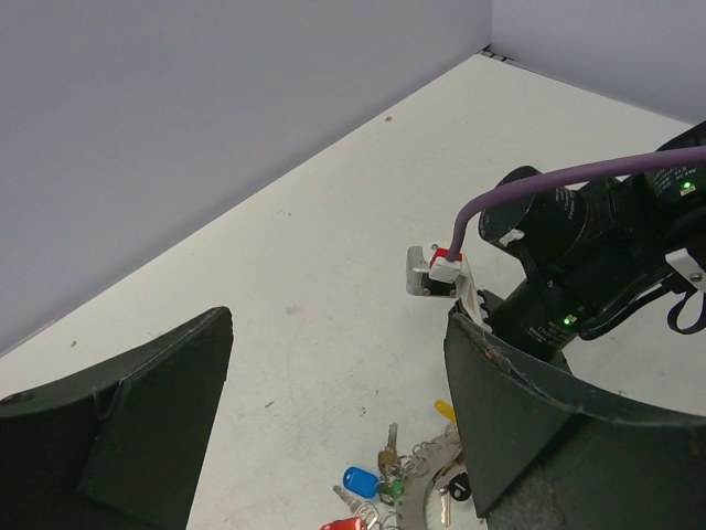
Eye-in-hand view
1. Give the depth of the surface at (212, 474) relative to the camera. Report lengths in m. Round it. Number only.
0.47
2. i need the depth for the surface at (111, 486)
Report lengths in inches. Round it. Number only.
3
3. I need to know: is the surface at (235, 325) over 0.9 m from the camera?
No
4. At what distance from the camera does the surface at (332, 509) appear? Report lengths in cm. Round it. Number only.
42
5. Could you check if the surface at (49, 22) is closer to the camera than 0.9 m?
Yes
